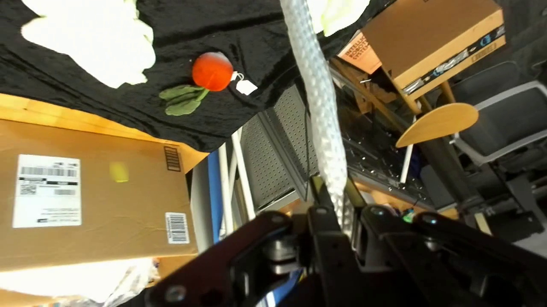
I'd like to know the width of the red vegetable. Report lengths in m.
0.080
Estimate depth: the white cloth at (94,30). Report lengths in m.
0.494
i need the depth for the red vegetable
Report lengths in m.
0.611
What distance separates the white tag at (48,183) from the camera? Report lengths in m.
0.620
